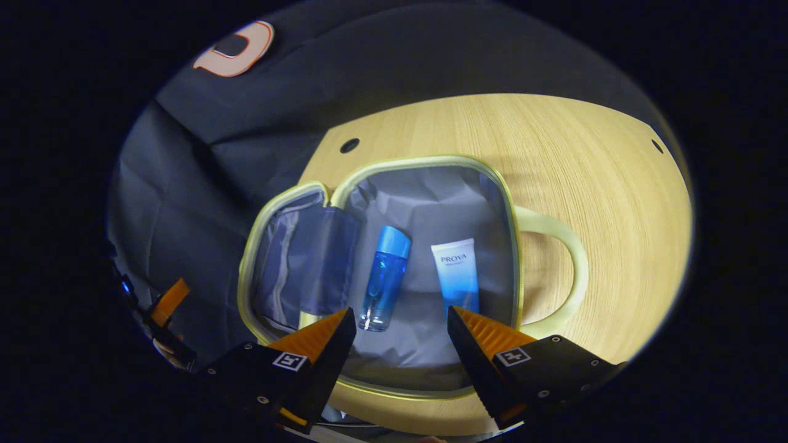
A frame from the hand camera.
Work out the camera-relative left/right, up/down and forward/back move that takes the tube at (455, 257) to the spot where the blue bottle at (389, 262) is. left 7.5cm, down 0.9cm and forward 1.9cm
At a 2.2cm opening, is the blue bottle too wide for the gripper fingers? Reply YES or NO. YES
